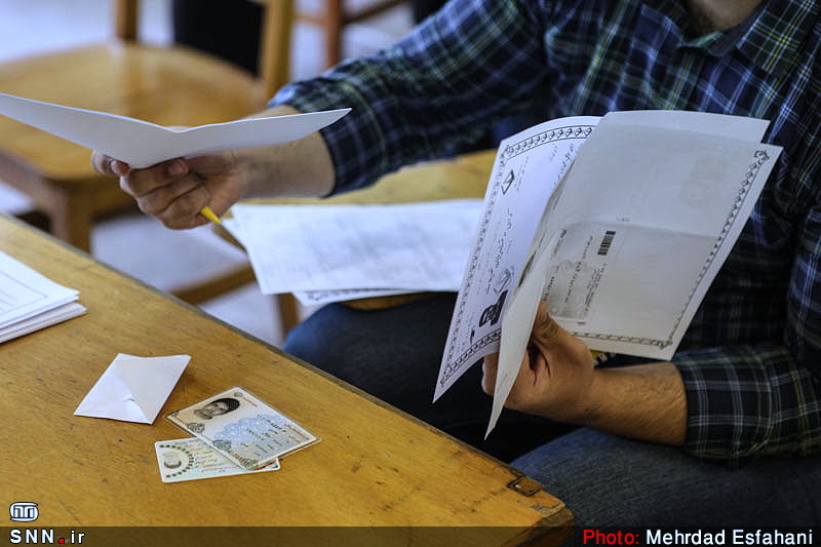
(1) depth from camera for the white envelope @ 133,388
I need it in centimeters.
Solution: about 99.6cm
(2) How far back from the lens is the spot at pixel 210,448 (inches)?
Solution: about 37.7in
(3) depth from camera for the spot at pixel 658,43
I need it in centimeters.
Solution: about 129.0cm
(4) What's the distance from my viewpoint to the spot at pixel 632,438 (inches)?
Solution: about 47.3in
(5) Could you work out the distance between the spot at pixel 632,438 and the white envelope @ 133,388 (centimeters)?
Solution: about 42.9cm
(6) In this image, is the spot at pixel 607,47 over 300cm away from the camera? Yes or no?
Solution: no
